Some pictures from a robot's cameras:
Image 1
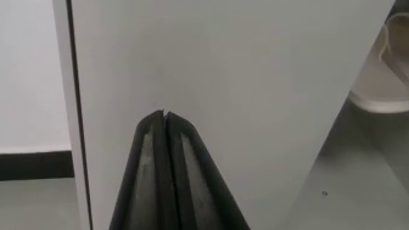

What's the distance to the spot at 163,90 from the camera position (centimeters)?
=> About 32.6 cm from the camera.
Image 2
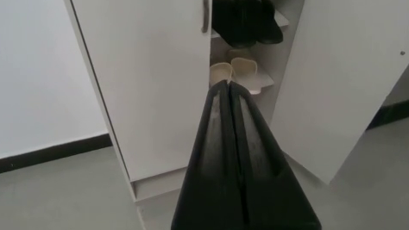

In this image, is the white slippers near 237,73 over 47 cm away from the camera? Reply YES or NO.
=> YES
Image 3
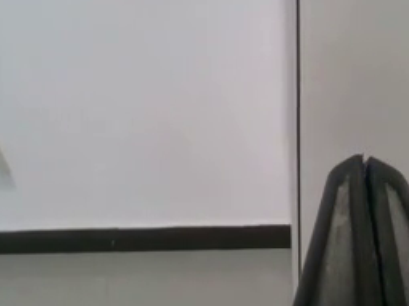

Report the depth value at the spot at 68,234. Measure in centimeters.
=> I'd say 123.7 cm.
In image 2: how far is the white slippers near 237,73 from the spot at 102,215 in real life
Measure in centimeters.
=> Roughly 66.5 cm in a straight line.
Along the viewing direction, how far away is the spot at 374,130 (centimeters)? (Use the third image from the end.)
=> That's 78.1 cm.
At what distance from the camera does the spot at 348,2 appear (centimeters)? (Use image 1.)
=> Looks like 32.1 cm.
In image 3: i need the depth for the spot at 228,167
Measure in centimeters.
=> The camera is 106.5 cm from the spot at 228,167.
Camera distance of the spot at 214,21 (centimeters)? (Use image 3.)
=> The camera is 87.2 cm from the spot at 214,21.
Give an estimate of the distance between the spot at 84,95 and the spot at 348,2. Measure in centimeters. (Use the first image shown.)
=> ~20.8 cm
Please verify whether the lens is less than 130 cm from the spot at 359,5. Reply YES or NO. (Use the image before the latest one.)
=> YES
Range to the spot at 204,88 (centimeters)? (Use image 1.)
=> Roughly 33.7 cm.
